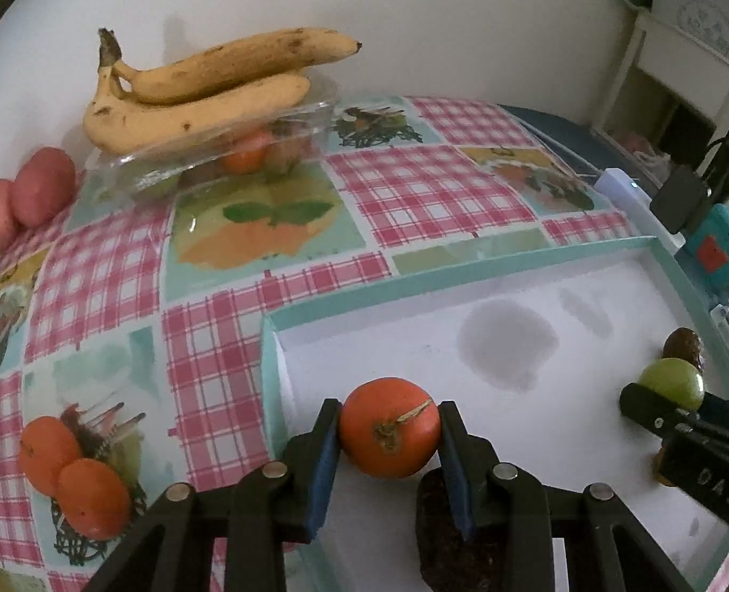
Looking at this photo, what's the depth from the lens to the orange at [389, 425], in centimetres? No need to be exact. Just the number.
9
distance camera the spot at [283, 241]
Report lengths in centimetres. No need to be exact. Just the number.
18
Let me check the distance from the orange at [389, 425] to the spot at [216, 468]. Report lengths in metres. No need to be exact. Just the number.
0.08
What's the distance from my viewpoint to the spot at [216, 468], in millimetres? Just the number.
112
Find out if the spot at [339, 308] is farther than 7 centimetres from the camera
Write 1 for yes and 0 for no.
1
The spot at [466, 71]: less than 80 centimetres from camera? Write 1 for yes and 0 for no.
1
